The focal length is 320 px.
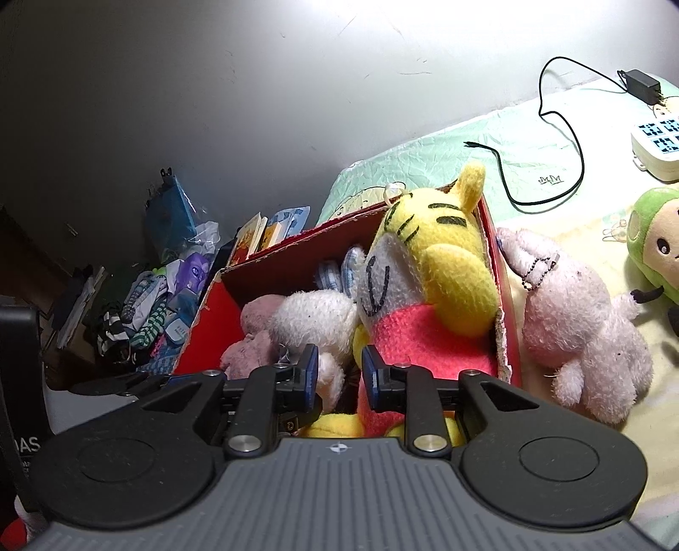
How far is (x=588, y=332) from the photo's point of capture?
0.154 metres

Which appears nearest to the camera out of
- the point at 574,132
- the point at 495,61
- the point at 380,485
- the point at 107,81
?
the point at 380,485

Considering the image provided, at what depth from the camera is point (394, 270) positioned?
0.568 ft

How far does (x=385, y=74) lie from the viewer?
506mm

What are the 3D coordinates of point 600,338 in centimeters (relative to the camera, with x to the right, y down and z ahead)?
(16.7, 4.1, 14.9)

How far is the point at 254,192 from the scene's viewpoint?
80.5 cm

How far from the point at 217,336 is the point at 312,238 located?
155 millimetres

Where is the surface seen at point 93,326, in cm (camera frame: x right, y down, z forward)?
(-70.4, 14.8, 69.2)

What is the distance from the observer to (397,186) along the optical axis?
0.511 metres

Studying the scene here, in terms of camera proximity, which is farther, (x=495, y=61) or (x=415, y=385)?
(x=495, y=61)

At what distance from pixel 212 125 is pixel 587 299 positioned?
2.593 ft

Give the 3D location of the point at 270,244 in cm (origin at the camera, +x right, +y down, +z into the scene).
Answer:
(-14.7, -6.2, 64.4)

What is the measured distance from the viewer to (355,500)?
0.042 meters

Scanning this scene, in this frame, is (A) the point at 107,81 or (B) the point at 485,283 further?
(A) the point at 107,81

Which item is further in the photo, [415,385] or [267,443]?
[415,385]

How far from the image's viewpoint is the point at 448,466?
0.159 ft

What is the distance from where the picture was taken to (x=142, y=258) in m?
1.217

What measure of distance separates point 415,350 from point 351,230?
0.145m

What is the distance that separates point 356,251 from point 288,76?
0.487 m

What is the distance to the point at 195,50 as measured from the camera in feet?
1.677

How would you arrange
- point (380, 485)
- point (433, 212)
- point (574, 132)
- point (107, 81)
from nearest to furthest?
point (380, 485) < point (433, 212) < point (574, 132) < point (107, 81)

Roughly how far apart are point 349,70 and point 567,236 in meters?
0.482

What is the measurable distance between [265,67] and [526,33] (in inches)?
20.13
